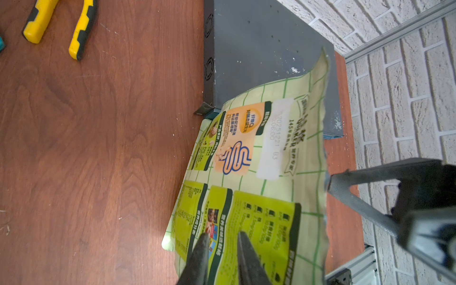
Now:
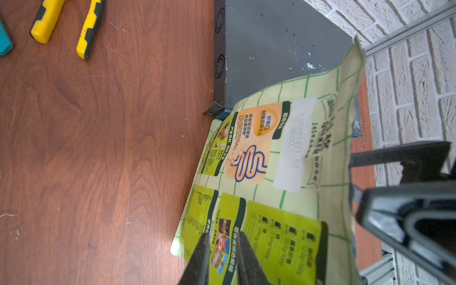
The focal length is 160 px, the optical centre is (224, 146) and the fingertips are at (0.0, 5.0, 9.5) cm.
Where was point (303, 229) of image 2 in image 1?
[280, 211]
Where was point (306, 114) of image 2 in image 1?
[284, 112]
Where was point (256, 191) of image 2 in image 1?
[241, 182]
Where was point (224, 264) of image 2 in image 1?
[212, 249]
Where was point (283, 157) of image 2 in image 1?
[264, 150]
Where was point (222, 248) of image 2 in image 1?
[211, 235]
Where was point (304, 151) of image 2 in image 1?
[283, 144]
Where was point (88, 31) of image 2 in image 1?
[81, 33]
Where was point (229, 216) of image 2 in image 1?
[217, 205]
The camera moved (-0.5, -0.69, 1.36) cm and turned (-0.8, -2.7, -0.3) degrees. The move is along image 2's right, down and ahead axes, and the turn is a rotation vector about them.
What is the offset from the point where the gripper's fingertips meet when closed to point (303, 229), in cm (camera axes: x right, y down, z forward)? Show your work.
In image 1: (280, 211)
Lens distortion: small
Without the rotation = (280, 211) rotated by (0.8, 2.7, 0.3) degrees = (288, 210)
Parallax in y = 210 − 229 = -19 px
Pixels from centre = 210 − 146 = 64 px
Depth = (focal length × move down − pixels from centre × move ahead) ÷ parallax = (160 × (-0.69) − 64 × 1.36) ÷ (-19) = (-110.4 − 87.04) ÷ (-19) = -197.44 ÷ (-19) = 10.4 cm
Right of the camera ≈ 5.2 cm
Down from the camera ≈ 5.0 cm
From the fingertips = (right, down, depth) − fingertips = (5.2, 5.0, 10.4) − (0.0, 5.0, 9.5) = (5.2, 0.0, 0.9) cm
Is that point where the fingertips would close? no
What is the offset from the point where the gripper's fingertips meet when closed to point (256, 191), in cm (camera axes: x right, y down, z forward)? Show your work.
In image 1: (241, 182)
Lens distortion: small
Without the rotation = (241, 182) rotated by (0.8, 2.7, 0.3) degrees = (248, 180)
Parallax in y = 180 − 191 = -11 px
Pixels from centre = 180 − 146 = 34 px
Depth = (focal length × move down − pixels from centre × move ahead) ÷ parallax = (160 × (-0.69) − 34 × 1.36) ÷ (-11) = (-110.4 − 46.24) ÷ (-11) = -156.64 ÷ (-11) = 14.2 cm
Right of the camera ≈ 2.8 cm
Down from the camera ≈ 3.7 cm
From the fingertips = (right, down, depth) − fingertips = (2.8, 3.7, 14.2) − (0.0, 5.0, 9.5) = (2.8, -1.3, 4.7) cm
Is that point where the fingertips would close? no
